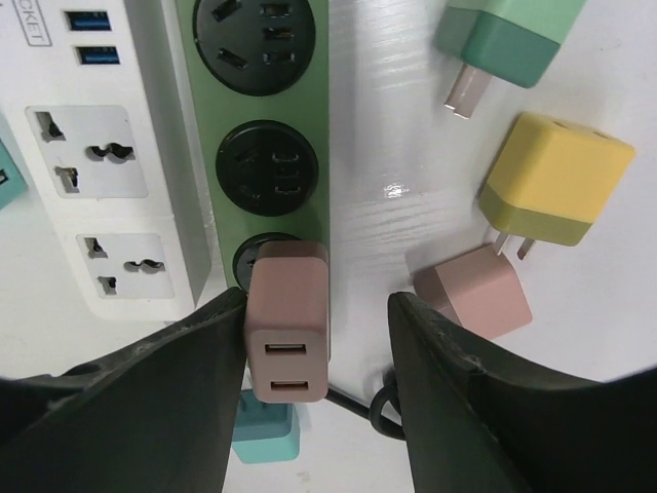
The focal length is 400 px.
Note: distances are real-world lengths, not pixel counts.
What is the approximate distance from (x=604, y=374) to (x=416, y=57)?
0.23 meters

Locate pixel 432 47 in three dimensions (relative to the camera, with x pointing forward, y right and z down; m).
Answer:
(0.149, 0.040, -0.073)

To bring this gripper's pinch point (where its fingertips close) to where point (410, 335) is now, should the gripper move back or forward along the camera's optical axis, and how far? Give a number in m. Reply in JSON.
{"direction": "back", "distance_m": 0.039}

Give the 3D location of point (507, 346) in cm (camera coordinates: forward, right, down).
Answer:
(23.9, 10.9, 6.2)

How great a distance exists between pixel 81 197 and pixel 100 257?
28mm

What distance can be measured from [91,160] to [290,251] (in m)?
0.08

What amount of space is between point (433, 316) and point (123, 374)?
0.245 ft

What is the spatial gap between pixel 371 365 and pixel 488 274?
0.10 m

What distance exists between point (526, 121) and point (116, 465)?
0.17 metres

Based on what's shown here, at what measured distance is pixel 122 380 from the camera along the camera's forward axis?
6.1 cm

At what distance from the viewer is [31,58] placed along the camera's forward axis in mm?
122

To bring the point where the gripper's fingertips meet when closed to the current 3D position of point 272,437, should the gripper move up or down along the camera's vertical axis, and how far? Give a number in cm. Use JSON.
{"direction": "down", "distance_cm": 9.8}

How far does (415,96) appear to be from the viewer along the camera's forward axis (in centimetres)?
15.9

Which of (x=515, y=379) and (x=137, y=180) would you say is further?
(x=137, y=180)

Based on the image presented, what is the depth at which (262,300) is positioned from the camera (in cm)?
12.8

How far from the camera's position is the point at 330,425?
28.2 cm

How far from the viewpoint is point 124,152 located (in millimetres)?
145

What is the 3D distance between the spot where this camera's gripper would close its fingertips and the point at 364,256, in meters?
0.06

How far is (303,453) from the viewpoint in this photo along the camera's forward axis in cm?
30.2

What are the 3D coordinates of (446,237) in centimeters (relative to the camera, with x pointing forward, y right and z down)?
(19.6, 5.8, -0.3)

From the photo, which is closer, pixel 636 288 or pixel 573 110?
pixel 573 110

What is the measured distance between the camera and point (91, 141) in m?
0.14

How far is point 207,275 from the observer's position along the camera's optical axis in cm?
19.8

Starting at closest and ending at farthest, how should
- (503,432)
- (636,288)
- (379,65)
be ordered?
(503,432) → (379,65) → (636,288)

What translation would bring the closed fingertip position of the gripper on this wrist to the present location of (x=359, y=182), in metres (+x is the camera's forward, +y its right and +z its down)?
(0.030, 0.018, -0.046)

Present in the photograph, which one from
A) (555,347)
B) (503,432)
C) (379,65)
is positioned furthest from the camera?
(555,347)

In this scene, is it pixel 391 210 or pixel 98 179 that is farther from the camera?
pixel 391 210
